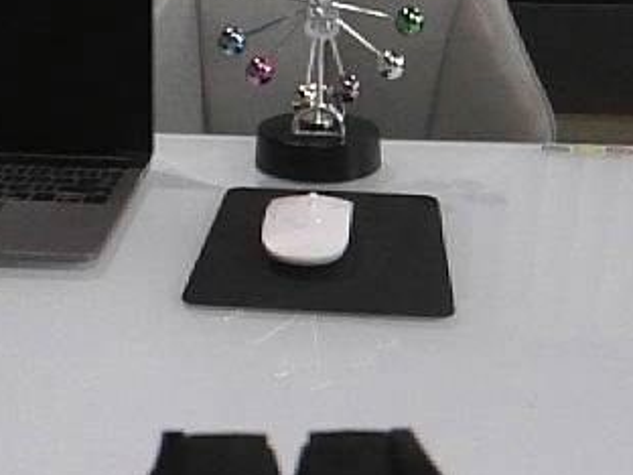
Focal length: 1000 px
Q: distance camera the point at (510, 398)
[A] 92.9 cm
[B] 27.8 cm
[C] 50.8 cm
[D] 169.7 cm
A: [C] 50.8 cm
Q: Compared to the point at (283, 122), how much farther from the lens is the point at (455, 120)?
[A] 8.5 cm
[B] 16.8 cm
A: [B] 16.8 cm
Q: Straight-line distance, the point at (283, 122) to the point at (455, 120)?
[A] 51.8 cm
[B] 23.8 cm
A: [B] 23.8 cm
